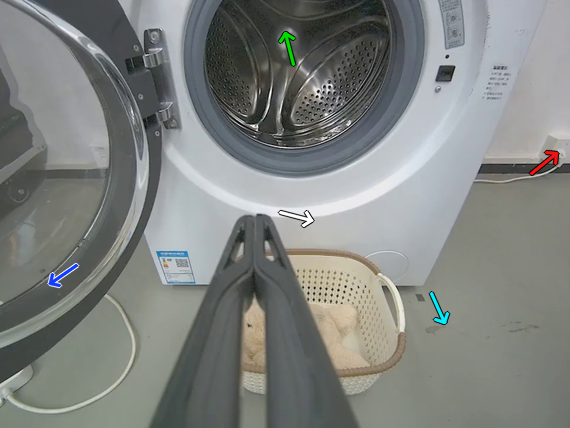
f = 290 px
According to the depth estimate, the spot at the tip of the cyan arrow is 0.654 m from the camera.
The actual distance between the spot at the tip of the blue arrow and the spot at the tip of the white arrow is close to 0.407 m.
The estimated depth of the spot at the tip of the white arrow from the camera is 0.557 m.
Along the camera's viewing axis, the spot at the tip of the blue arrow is 0.299 m out.
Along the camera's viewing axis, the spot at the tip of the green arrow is 0.697 m out.
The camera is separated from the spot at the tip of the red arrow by 1.058 m.
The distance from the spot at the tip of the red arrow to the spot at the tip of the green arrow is 1.052 m.
